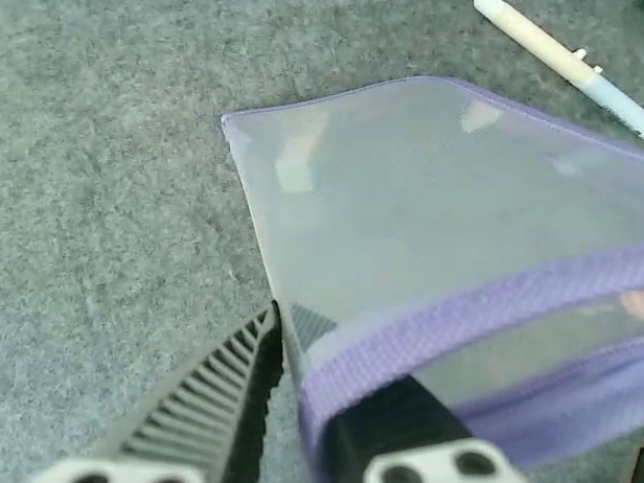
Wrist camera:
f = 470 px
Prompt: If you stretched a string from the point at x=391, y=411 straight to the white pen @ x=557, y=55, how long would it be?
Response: Roughly 255 millimetres.

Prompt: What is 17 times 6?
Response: 17 times 6 is 102.

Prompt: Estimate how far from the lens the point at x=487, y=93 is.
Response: 270 millimetres or so.

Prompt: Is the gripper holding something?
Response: Yes, the gripper's jaws are holding the edge of the mesh pouch.

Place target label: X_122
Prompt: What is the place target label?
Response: The place target label is X_122.

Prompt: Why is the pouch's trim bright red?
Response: The pouch's trim isn't red; it is purple.

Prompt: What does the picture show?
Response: A gripper holds the edge of a translucent mesh pouch with purple trim over a grey textured surface, with a white and pale blue pen-like object nearby.

